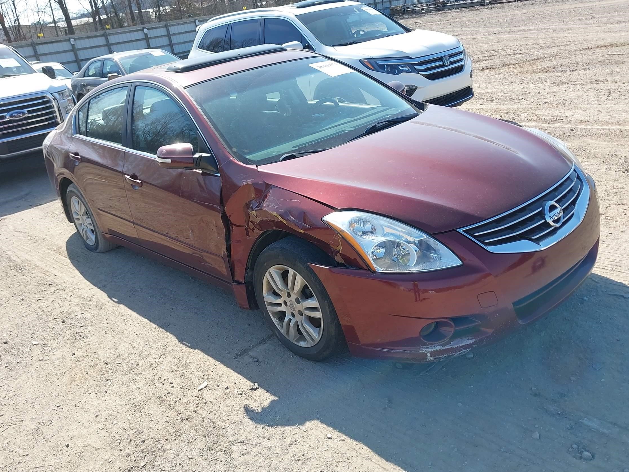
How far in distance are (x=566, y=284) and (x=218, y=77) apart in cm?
279

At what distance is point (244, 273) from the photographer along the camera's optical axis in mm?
3795

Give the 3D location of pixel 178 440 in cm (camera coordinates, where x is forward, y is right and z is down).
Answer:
(318, -74, 111)

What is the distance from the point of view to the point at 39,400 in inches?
147

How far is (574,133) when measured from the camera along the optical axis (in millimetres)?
7201

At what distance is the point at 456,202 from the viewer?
3.03 metres

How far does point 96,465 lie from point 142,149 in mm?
2382

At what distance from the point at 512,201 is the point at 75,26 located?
50.3 m

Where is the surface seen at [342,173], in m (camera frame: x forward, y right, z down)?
(3.37, 0.16, -0.36)

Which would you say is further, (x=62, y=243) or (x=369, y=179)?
(x=62, y=243)

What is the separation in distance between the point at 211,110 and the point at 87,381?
1996mm

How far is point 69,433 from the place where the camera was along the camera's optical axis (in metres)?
3.36

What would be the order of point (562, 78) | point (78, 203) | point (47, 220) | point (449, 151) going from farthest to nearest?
point (562, 78) > point (47, 220) > point (78, 203) > point (449, 151)

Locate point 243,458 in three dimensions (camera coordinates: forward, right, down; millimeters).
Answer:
(2970, -358, 1127)

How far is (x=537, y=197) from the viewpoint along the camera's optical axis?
3.15 meters

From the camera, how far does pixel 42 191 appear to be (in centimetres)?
866

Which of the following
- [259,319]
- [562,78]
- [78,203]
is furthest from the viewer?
[562,78]

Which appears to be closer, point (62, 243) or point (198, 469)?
point (198, 469)

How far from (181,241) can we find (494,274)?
7.71ft

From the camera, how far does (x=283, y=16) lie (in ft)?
31.7

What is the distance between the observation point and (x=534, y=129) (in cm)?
410

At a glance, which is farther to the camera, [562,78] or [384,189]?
[562,78]

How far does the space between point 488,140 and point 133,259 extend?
3.62m
